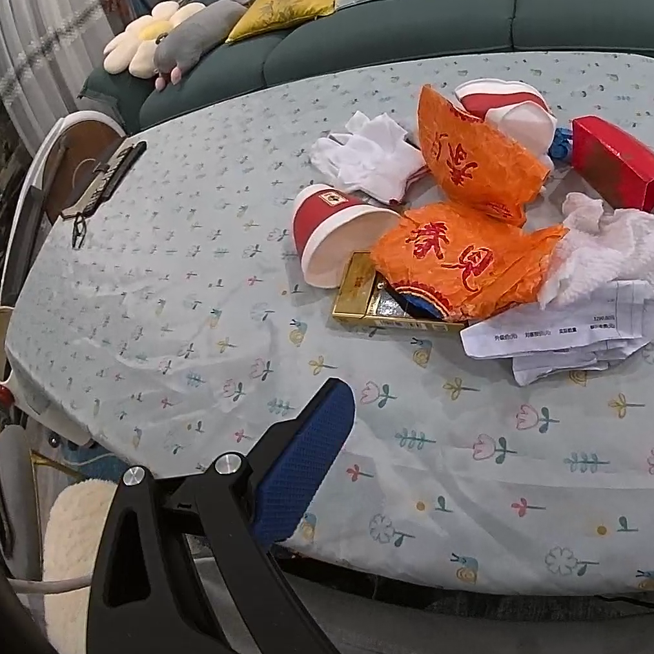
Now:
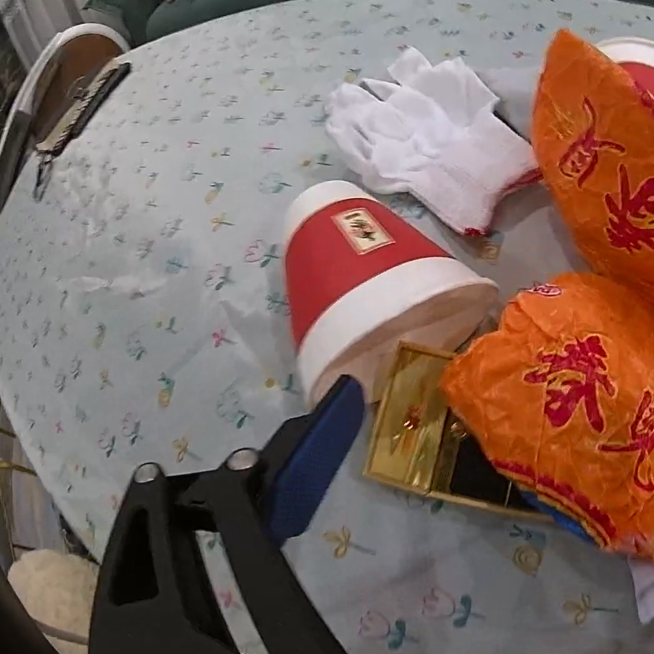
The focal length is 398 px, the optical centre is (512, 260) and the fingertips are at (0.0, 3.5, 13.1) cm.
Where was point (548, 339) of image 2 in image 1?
[418, 225]
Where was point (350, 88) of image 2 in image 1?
[323, 140]
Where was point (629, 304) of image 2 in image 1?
[468, 212]
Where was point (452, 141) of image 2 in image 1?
[384, 160]
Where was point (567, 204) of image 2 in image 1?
[436, 173]
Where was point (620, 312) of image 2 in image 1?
[461, 214]
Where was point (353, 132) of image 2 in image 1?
[327, 162]
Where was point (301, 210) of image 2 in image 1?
[300, 198]
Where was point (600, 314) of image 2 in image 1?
[446, 214]
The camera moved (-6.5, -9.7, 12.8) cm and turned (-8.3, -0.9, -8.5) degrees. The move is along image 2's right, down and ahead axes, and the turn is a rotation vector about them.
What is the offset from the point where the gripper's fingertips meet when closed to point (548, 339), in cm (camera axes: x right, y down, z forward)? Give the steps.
Same point in image 1: (418, 225)
Lens distortion: small
With the camera's turn undone = (418, 225) rotated by (8.3, 0.9, 8.5) degrees = (433, 153)
Parallax in y = 153 - 339 = -186 px
Pixels from centre = 153 - 260 = -107 px
Depth = (focal length · move down - pixels from centre · move ahead) / parallax = (398 · (-9.7) - (-107) · 12.8) / (-186) = (-3860.6 - (-1369.6)) / (-186) = -2491 / (-186) = 13.4 cm
Right of the camera = (x - centre x) · depth / focal length = (548 - 512) · 13.4 / 398 = 1.2 cm
Down from the camera = (y - centre y) · depth / focal length = (339 - 260) · 13.4 / 398 = 2.7 cm
Offset = (right, down, depth) - fingertips = (1.2, 2.7, 13.4) - (0.0, 3.5, 13.1) = (1.2, -0.8, 0.3) cm
Would the fingertips close on that exact spot? maybe
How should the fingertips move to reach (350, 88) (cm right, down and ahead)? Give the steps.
Same point in image 1: (323, 140)
Lens distortion: too large to triangulate
Depth by eye ≈ 22.4 cm
Right of the camera ≈ -10.4 cm
Down from the camera ≈ -11.1 cm
Offset = (right, down, depth) - fingertips = (-10.4, -11.1, 22.4) - (0.0, 3.5, 13.1) = (-10.4, -14.6, 9.3) cm
Would the fingertips close on that exact spot? no
